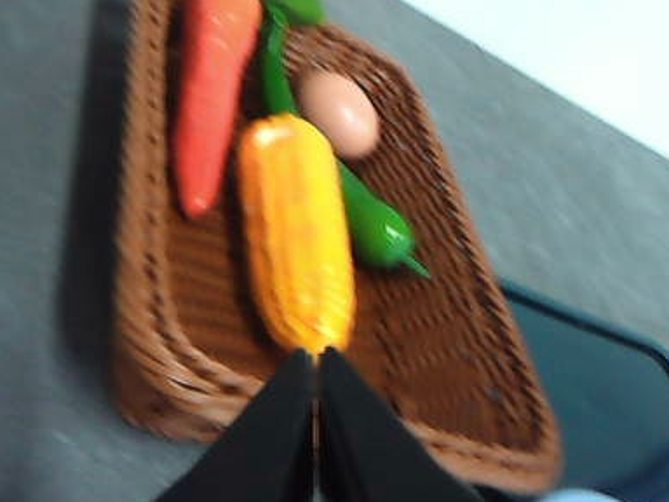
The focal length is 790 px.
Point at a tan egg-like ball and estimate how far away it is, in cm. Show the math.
Pixel: (344, 114)
Edge pixels: (305, 72), (373, 148)
Apparent span = √((373 - 305)² + (148 - 72)²) = 102 px
Actual span ≈ 6.2 cm
Depth = focal length × actual span / apparent span = 790 × 6.2 / 102 = 48.0 cm
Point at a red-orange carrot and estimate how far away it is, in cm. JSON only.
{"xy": [213, 93], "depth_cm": 38.2}
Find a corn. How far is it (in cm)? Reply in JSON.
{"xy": [293, 230], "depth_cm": 33.5}
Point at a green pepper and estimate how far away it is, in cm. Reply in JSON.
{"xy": [375, 230], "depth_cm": 39.9}
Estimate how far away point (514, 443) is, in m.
0.32
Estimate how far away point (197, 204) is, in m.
0.35
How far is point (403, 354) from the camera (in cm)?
37.9
